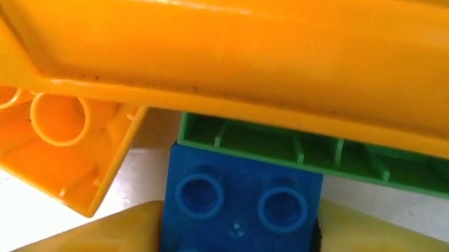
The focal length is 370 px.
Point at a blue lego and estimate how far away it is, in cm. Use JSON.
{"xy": [239, 217], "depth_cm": 7.5}
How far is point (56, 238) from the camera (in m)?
0.070
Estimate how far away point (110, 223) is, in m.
0.077
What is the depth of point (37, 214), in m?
0.102
